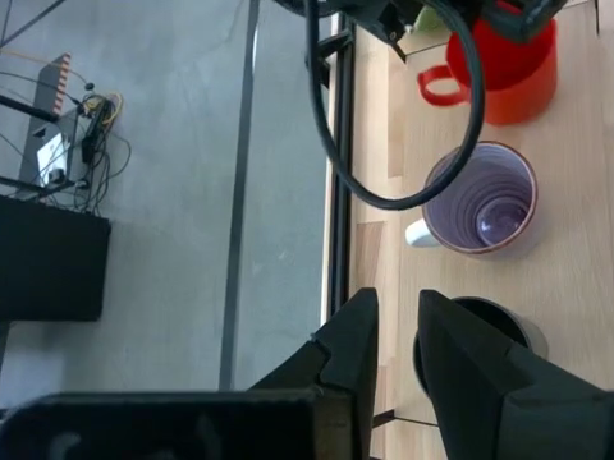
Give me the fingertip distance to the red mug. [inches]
The Euclidean distance from the gripper fingertips to the red mug is 13.4 inches.
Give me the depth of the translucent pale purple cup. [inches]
Seen from the camera, the translucent pale purple cup lies at a depth of 15.3 inches.
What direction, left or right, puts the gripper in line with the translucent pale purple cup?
To center on the translucent pale purple cup, the arm must translate right.
